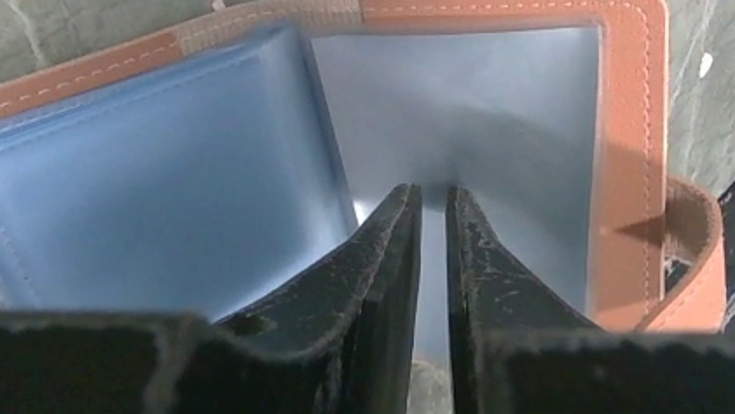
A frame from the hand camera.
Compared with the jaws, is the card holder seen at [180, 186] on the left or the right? Left.
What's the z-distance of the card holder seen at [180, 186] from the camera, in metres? 0.131 m.
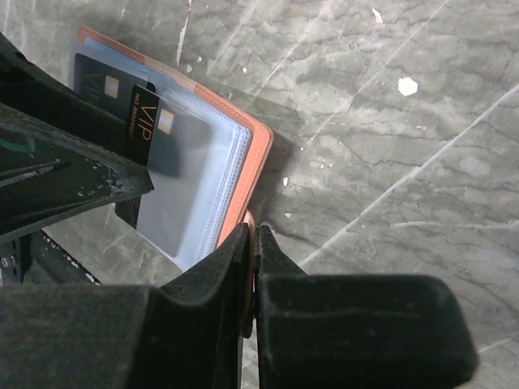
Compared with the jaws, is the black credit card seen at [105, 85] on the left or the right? Left.
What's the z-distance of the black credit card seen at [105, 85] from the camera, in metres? 0.180 m.
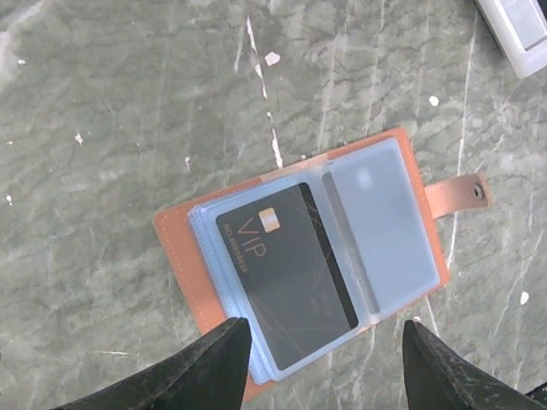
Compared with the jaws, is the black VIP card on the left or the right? Left.
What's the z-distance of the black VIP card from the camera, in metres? 0.245 m.
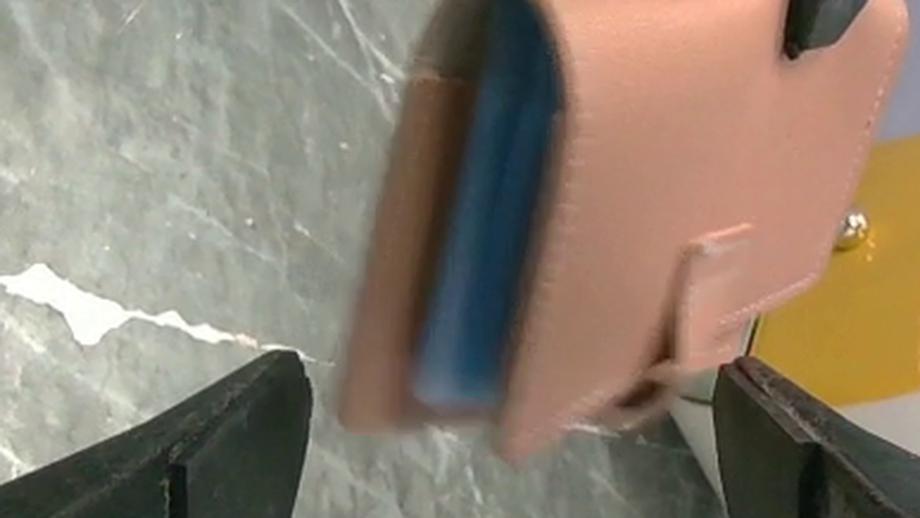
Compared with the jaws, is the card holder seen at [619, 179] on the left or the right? Right.
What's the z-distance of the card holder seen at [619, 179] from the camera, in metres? 0.125 m.
